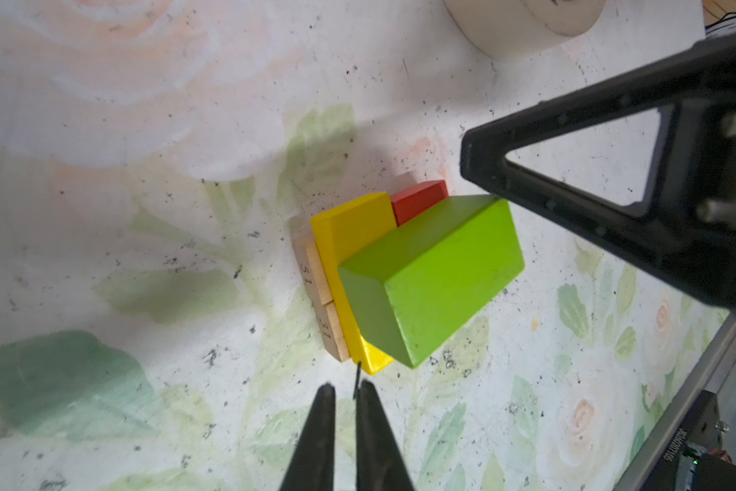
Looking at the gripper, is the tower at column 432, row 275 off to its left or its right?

Right, I think.

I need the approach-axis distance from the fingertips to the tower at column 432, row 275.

About 2.6 cm along the axis.

